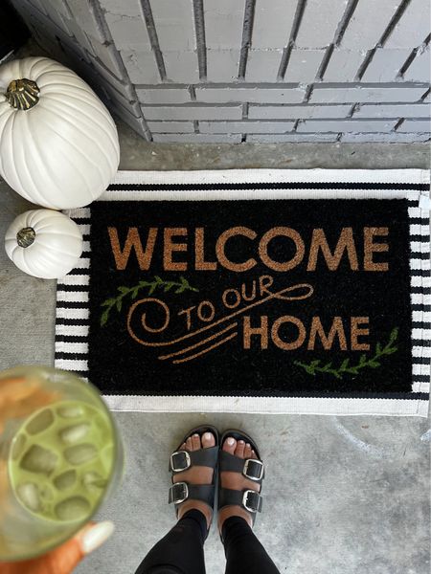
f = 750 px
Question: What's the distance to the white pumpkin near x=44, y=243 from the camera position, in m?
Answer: 1.58 m or so.

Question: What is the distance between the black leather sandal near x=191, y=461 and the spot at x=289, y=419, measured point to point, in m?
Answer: Around 0.25 m.

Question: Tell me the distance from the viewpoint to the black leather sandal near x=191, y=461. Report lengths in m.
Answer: Maybe 1.71 m.

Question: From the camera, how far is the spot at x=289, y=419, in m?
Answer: Estimated at 1.73 m.

